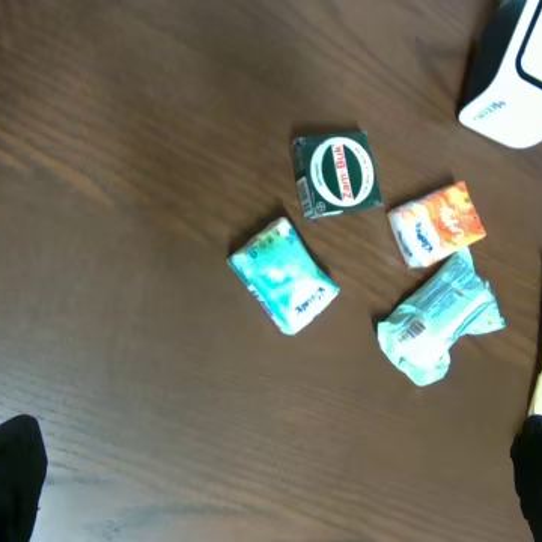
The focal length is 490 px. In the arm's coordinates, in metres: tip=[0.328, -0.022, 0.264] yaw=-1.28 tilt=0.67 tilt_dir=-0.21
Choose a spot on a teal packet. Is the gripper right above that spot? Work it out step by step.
Teal packet: at (292, 288)
Where the gripper would land: (134, 360)
Gap right in the picture: about 0.107 m
Gap up in the picture: about 0.054 m
Picture right, in the arm's axes = (cos(yaw), sin(yaw)) = (cos(-1.28), sin(-1.28)) = (0.287, -0.958)
Picture up, in the arm's axes = (-sin(yaw), cos(yaw)) = (0.958, 0.287)
Move = gap right * picture right + gap up * picture up = 0.107 * (0.287, -0.958) + 0.054 * (0.958, 0.287) = (0.082, -0.087) m
Goal = tip + move = (0.328, -0.022) + (0.082, -0.087) = (0.410, -0.109) m
Length of the move = sqrt(0.082^2 + (-0.087)^2) = 0.120 m
Lined up (within 0.02 m)? 0.120 >= 0.02, so no
